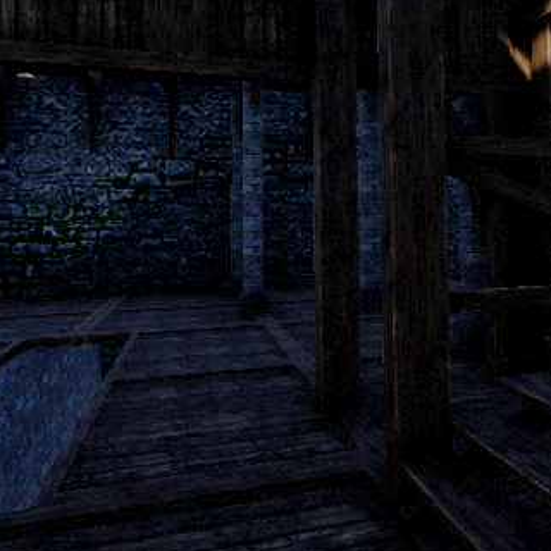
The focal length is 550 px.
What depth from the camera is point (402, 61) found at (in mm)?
2961

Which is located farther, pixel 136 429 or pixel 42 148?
pixel 42 148

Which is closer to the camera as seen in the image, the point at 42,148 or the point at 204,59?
the point at 204,59

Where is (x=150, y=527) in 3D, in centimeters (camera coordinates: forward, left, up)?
(341, 64, -135)

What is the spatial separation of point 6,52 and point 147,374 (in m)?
3.64

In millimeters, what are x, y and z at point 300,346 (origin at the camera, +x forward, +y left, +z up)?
(7804, -398, -934)

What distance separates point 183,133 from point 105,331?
8147 mm

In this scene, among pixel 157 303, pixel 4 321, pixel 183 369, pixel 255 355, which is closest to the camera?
pixel 183 369

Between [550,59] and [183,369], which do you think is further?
[183,369]

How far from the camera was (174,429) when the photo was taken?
4.97 meters

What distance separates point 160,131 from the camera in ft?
53.5

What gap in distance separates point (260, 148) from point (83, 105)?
7457 millimetres

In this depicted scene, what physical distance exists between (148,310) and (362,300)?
14.8 feet

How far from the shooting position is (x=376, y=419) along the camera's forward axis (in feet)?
15.9

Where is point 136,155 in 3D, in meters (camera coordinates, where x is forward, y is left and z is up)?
(16.30, 3.83, 3.51)

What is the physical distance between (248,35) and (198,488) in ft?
12.0

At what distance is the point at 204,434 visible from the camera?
4.81 m

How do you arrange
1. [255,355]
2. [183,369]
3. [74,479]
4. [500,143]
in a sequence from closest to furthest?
[500,143] < [74,479] < [183,369] < [255,355]

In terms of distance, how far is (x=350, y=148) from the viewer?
479cm

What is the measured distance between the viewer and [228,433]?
479 cm

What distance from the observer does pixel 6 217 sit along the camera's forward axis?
16013 millimetres

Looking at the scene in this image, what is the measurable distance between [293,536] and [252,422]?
73.0 inches

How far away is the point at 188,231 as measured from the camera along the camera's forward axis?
53.8ft
